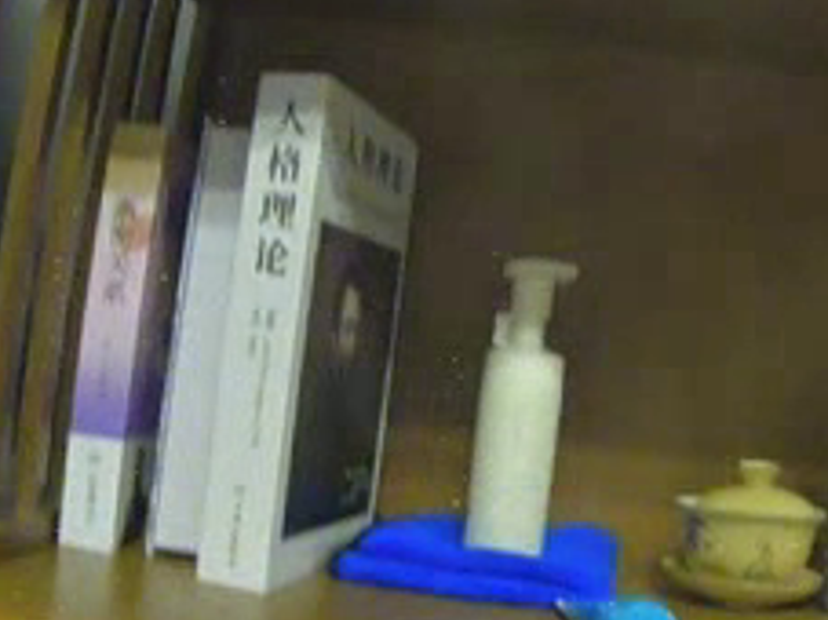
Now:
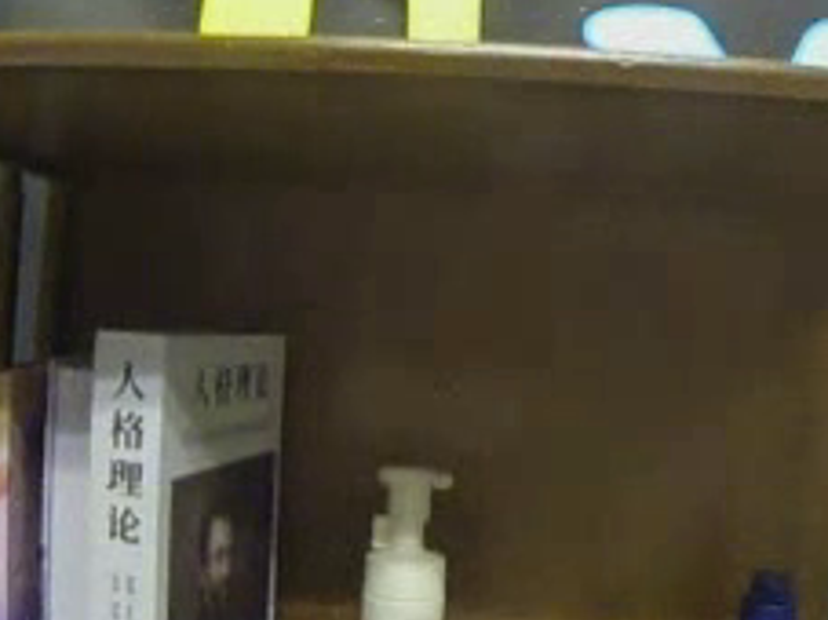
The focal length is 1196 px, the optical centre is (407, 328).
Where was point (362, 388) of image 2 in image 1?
[483, 211]
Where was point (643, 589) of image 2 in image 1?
[746, 430]
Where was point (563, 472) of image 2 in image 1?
[674, 302]
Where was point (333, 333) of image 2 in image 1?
[458, 158]
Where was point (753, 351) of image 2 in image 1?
out of view
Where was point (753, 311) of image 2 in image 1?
out of view
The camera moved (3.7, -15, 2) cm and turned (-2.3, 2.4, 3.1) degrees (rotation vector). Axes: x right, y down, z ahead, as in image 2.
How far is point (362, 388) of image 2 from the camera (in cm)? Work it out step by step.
Same point in image 1: (483, 211)
Lens distortion: too large to triangulate
Depth ≈ 70.6 cm
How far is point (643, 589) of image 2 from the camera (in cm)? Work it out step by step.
Same point in image 1: (746, 430)
Lens distortion: too large to triangulate
Depth ≈ 70.1 cm
